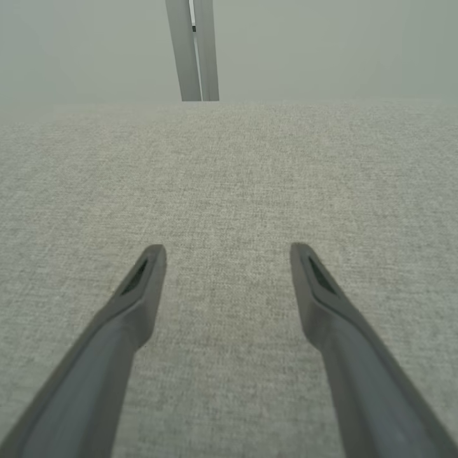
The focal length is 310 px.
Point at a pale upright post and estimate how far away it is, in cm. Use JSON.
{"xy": [189, 51], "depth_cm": 55.1}
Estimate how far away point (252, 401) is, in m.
0.092
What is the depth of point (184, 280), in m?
0.124
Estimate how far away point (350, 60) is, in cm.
50.9
